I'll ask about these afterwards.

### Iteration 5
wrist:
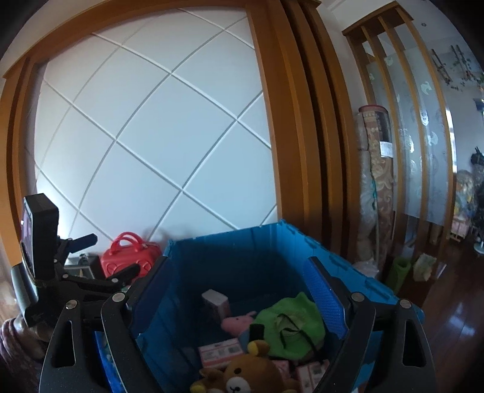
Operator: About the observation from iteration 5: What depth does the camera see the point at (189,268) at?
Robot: 61.0 cm.
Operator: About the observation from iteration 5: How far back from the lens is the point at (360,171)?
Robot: 87.3 cm.

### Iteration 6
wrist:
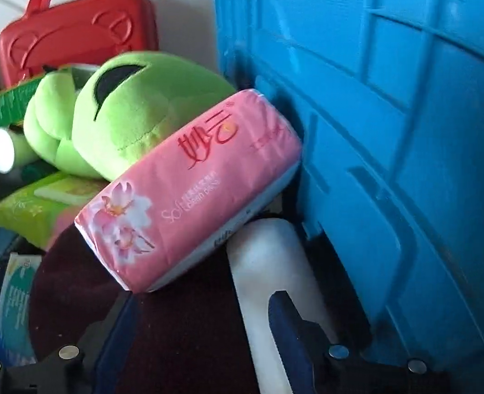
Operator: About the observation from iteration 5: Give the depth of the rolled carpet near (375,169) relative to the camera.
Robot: 87.7 cm.
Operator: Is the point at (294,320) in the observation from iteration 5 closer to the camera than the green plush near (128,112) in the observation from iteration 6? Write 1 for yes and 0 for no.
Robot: 0
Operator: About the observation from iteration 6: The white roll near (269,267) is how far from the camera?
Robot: 14.0 cm.
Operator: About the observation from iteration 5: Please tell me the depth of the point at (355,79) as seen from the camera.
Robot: 92.4 cm.
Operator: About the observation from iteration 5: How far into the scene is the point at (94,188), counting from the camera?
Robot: 71.7 cm.
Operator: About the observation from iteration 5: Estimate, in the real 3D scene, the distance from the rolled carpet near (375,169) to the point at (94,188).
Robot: 153.9 cm.
